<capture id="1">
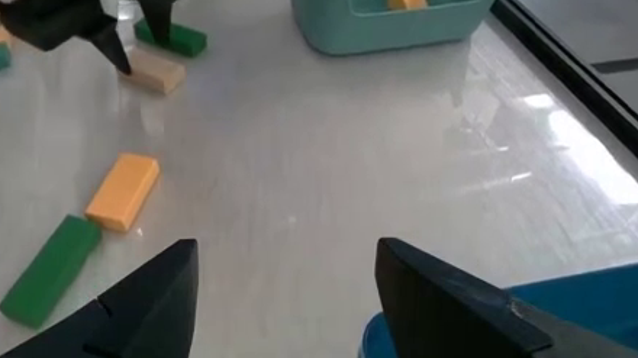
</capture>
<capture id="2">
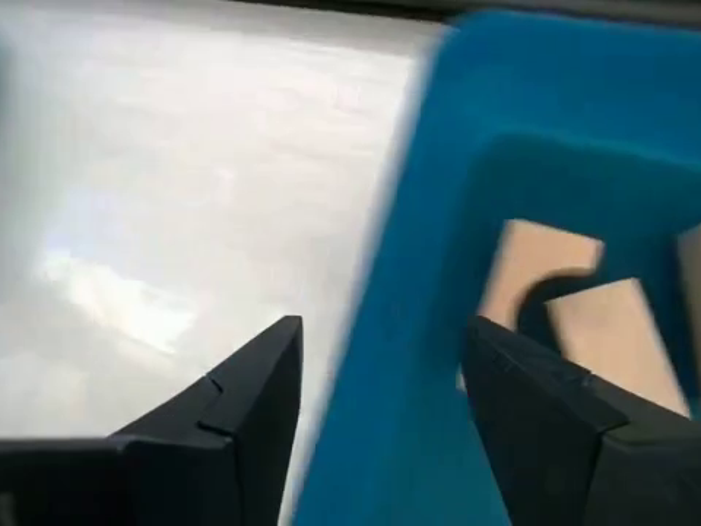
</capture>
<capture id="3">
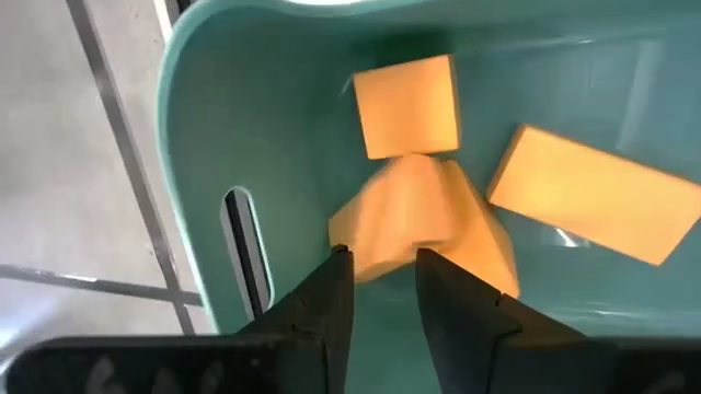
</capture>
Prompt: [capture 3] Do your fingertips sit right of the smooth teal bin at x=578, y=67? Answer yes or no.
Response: no

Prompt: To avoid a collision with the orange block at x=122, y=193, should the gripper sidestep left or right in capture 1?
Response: right

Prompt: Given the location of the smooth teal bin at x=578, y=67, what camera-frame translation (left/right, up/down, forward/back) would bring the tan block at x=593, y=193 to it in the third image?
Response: left by 0.1 inches / up by 1.8 inches / forward by 0.2 inches

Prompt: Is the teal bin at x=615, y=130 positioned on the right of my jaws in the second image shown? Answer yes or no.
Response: yes

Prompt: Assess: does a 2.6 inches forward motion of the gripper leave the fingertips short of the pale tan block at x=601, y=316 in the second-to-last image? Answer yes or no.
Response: no

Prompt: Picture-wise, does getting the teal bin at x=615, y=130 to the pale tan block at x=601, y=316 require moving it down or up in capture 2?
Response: down

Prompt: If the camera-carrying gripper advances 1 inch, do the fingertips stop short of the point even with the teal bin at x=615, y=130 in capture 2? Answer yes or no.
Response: yes

